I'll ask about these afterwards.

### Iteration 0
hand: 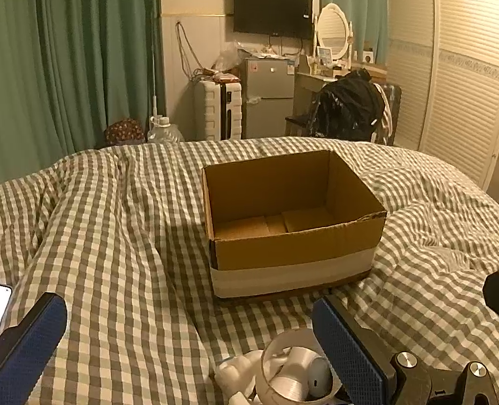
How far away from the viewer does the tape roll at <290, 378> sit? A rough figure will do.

Depth: 25 cm.

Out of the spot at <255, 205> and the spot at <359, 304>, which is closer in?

The spot at <359, 304> is closer to the camera.

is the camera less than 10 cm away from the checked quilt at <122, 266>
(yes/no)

No


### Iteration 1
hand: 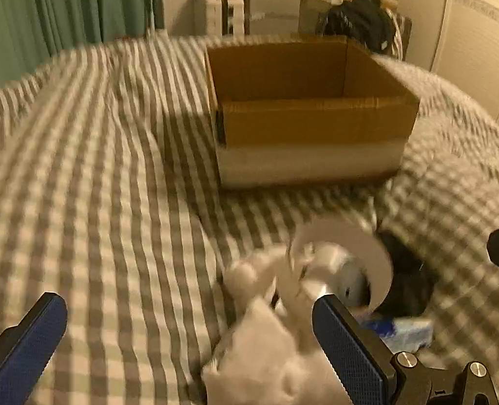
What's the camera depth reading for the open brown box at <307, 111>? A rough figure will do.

24 cm, roughly.

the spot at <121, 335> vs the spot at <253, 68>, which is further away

That would be the spot at <253, 68>.

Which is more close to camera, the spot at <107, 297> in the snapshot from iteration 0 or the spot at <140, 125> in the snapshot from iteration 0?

The closer one is the spot at <107, 297> in the snapshot from iteration 0.

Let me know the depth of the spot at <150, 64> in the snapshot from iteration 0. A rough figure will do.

Close to 205 cm.


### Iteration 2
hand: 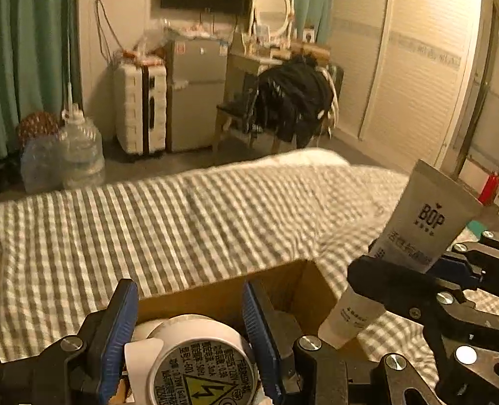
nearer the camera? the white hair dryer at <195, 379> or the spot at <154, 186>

The white hair dryer at <195, 379> is closer.

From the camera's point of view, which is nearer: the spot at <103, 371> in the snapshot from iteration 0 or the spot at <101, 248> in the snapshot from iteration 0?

the spot at <103, 371> in the snapshot from iteration 0

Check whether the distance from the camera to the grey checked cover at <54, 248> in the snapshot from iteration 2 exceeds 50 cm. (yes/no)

No

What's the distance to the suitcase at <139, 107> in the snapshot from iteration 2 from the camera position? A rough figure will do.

159 cm or so.

